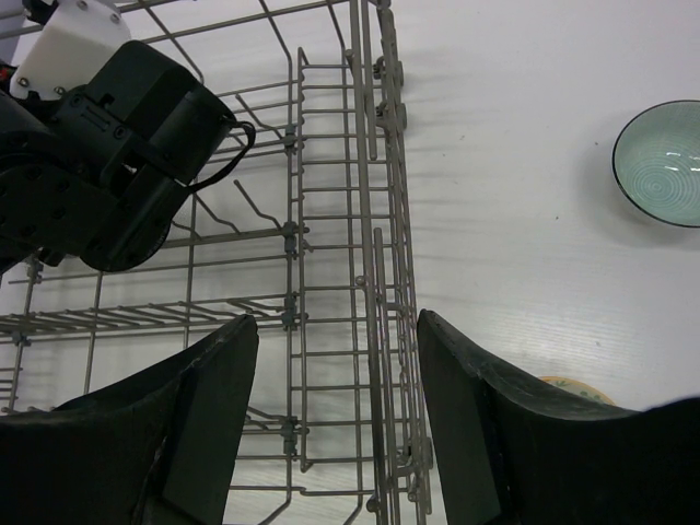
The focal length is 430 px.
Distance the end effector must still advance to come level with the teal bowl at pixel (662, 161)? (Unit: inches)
9.2 inches from the fingertips.

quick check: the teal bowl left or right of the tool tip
Right, as far as I can tell.

